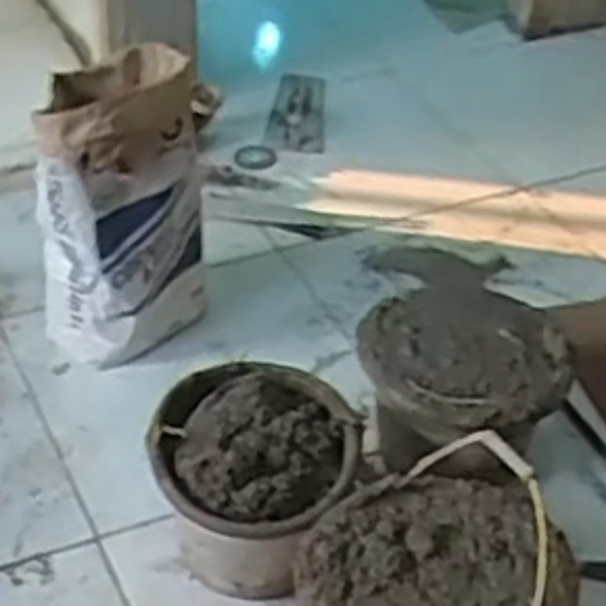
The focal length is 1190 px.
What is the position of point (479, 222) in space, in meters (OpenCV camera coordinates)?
(0.326, -0.147, 2.269)

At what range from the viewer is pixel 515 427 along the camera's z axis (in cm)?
147.7

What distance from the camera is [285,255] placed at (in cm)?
215.8

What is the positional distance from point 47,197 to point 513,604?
87.2cm

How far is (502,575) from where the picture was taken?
1307 millimetres

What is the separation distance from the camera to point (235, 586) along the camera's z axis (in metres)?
1.499

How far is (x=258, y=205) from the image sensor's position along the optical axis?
7.441 ft

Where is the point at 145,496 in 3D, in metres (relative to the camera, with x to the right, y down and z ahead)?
(-0.223, 0.274, 1.663)

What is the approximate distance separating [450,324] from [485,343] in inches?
2.60

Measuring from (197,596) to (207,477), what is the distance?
21.1cm

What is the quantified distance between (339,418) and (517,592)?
347 millimetres

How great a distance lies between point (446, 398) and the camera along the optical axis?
151.8cm

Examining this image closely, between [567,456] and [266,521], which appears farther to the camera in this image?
[567,456]

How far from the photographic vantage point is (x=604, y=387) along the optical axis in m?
1.749

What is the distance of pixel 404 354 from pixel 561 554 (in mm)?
366

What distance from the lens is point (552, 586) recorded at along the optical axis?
1298mm

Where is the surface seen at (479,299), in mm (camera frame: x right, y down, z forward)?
(255, -3, 1761)

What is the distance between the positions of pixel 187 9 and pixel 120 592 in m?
1.530

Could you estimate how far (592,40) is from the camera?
110.05 inches

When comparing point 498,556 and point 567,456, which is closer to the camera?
point 498,556
